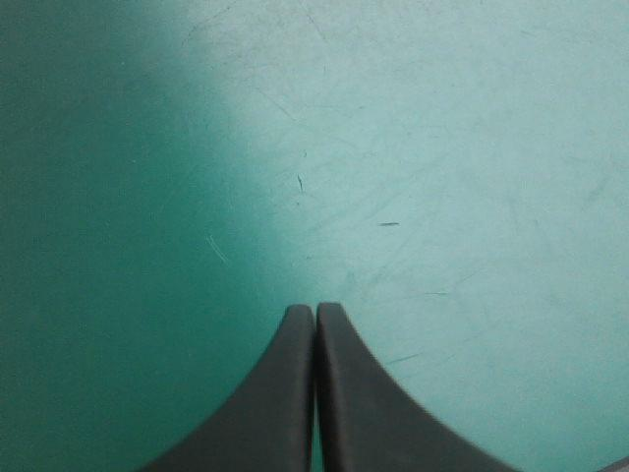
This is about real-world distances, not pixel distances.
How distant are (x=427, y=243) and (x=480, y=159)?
2.11 inches

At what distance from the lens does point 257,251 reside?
0.245m

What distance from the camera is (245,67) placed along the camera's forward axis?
28.3cm

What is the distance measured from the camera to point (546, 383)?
8.37 inches

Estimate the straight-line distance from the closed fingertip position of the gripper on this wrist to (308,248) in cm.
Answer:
12.4

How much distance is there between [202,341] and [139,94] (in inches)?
5.78

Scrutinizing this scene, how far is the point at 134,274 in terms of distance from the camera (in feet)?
0.806

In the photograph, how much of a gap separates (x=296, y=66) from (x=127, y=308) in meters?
0.160

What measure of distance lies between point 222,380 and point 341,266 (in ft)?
0.250

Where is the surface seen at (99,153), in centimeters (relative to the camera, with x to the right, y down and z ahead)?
(-11.6, -3.2, 27.1)

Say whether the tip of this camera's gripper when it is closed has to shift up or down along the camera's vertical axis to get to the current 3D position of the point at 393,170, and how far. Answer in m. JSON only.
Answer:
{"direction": "up", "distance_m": 0.053}

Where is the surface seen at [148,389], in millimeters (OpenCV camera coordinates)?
(-74, 83, 226)

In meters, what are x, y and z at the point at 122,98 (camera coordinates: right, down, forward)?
(-0.108, -0.065, 0.282)

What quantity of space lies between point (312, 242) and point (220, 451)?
0.600 ft

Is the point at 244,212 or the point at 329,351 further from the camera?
the point at 244,212

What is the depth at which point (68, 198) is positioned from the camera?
26.3 centimetres

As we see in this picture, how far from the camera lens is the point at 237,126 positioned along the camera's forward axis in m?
0.270

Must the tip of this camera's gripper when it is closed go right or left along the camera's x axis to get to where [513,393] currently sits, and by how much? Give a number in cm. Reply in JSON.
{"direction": "right", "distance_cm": 8.6}

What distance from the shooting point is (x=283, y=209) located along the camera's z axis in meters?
0.251

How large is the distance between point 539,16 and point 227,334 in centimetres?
24.4

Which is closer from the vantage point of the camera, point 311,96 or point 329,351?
point 329,351

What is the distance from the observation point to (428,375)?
218 millimetres

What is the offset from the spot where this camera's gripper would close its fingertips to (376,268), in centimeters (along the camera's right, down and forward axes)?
(3.1, -0.4, 11.6)

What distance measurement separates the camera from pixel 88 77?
0.289 metres
